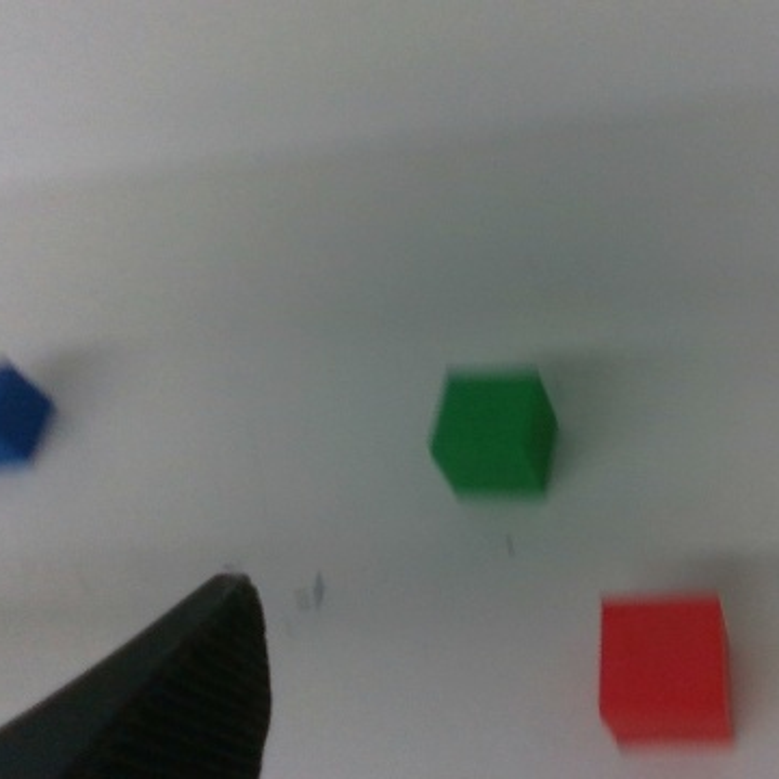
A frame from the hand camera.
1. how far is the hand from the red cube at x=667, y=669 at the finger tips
Looks like 295 mm.
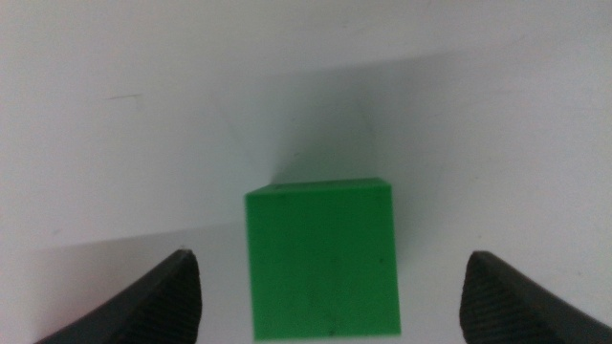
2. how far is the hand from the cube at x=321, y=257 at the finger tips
Looks like 25 mm.
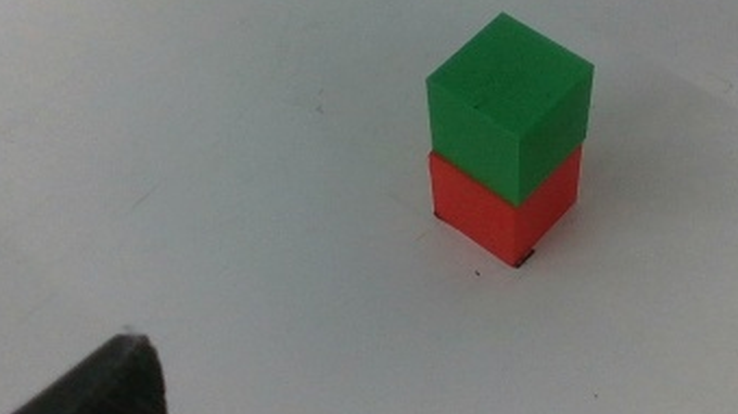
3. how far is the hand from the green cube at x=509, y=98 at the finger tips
Looks like 280 mm.
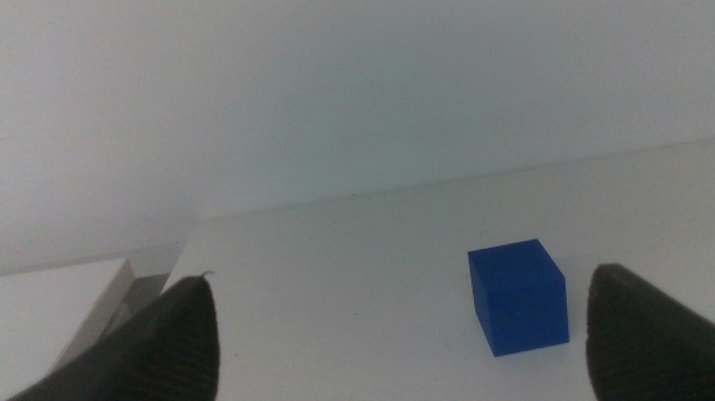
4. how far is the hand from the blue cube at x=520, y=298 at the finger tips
Looks like 273 mm.
